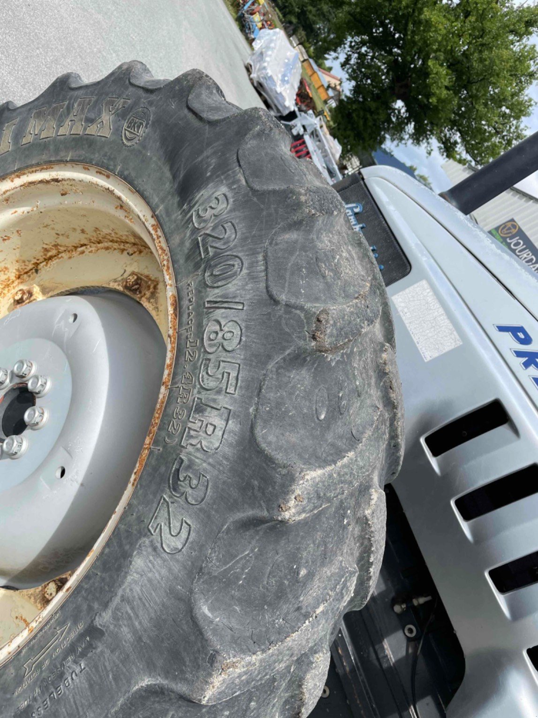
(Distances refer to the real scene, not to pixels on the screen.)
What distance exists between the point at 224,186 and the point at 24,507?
0.85m

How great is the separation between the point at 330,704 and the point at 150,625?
1.20 metres

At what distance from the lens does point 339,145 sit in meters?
14.0

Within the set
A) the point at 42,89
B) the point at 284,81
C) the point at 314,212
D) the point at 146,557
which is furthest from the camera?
the point at 284,81

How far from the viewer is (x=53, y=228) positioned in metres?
1.56

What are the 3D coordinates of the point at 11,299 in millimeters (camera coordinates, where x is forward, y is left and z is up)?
(1702, 883, 203)

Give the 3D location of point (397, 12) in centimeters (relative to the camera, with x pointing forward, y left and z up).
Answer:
(1185, -306, 824)

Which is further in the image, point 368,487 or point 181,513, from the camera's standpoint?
point 368,487

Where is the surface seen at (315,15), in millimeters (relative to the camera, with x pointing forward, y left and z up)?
(23141, -2182, 15958)

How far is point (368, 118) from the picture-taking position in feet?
43.3

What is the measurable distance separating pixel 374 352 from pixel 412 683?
1210mm

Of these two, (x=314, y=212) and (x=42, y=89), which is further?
(x=42, y=89)

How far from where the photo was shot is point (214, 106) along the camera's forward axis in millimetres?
1223

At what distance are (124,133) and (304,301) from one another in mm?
705

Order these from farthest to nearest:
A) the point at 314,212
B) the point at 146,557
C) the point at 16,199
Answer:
the point at 16,199 → the point at 314,212 → the point at 146,557

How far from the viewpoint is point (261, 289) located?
952mm

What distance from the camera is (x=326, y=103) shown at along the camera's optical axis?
19.8 m

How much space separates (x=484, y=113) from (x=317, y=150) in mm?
4658

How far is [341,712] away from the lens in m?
1.66

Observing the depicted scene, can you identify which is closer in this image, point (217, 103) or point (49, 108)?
point (217, 103)

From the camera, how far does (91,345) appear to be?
47.6 inches

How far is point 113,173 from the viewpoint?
1.23 metres

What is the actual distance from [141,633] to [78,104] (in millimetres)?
1345
